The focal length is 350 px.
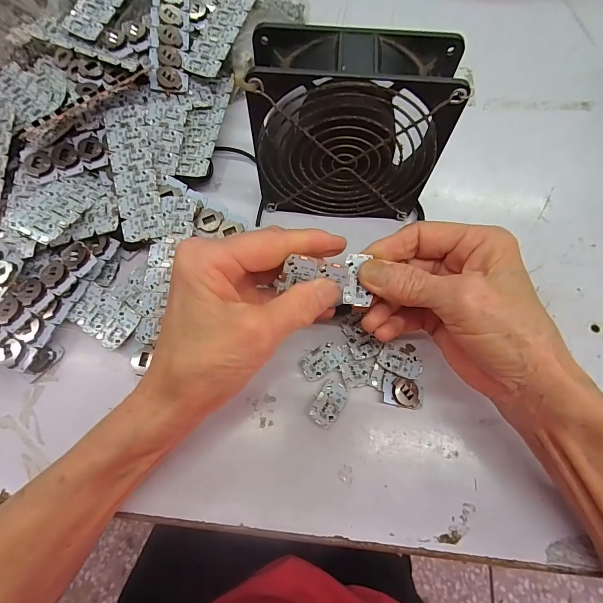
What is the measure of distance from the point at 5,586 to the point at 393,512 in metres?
0.200

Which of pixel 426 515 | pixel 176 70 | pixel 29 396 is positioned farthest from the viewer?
pixel 176 70

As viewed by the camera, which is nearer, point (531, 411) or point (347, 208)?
point (531, 411)

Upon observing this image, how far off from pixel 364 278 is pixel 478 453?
138 millimetres

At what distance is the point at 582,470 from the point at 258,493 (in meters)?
0.174

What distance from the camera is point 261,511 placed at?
0.691 feet

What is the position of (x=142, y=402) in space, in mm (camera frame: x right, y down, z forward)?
(-74, 47, 163)

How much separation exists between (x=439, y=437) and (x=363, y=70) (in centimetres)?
22.0

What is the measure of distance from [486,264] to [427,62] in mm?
120

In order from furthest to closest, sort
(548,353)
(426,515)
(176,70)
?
(176,70) → (426,515) → (548,353)

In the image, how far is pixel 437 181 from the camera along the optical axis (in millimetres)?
298

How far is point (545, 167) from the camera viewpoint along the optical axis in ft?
1.009

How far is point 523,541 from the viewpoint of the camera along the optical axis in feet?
0.679

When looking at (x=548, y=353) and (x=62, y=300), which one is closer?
(x=548, y=353)

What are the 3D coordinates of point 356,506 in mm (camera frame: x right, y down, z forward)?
(33, 125, 211)

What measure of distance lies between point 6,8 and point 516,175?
0.475m

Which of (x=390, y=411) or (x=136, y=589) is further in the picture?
(x=136, y=589)

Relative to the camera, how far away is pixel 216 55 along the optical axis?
28.5 cm

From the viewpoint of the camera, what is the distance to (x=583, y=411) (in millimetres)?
161

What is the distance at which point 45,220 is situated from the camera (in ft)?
0.760

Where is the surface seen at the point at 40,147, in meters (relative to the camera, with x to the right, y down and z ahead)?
(-0.189, -0.112, 0.253)

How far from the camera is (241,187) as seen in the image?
299 millimetres

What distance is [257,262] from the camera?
172mm
